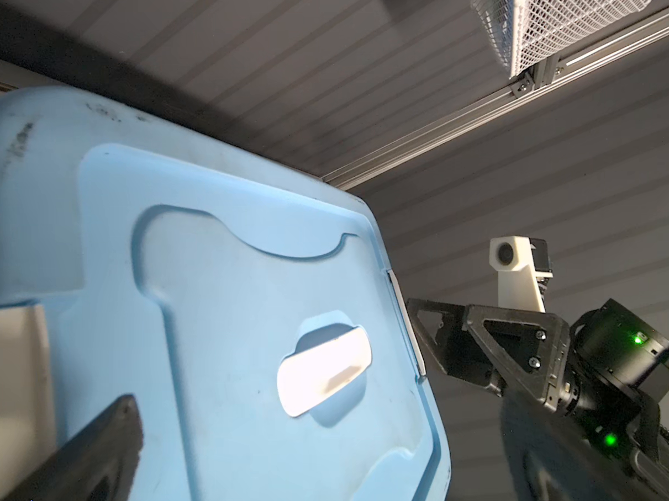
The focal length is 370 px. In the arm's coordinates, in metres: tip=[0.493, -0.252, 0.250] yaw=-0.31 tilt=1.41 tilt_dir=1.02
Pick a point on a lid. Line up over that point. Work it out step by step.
Lid: at (205, 269)
Spot straight below the gripper: (156, 460)
Error right in the picture ≈ -0.002 m
Error up in the picture ≈ 0.066 m
Picture right, in the arm's axes = (cos(yaw), sin(yaw)) = (cos(-0.31), sin(-0.31)) = (0.952, -0.305)
Picture up, in the arm's axes = (-sin(yaw), cos(yaw)) = (0.305, 0.952)
Move = error right · picture right + error up · picture up = -0.002 · (0.952, -0.305) + 0.066 · (0.305, 0.952) = (0.018, 0.063) m
New position = tip + move = (0.493, -0.252) + (0.018, 0.063) = (0.511, -0.189) m
Length of the move = √(0.018² + 0.063²) = 0.066 m
Already lined up (within 0.02 m)? 0.066 ≥ 0.02, so no
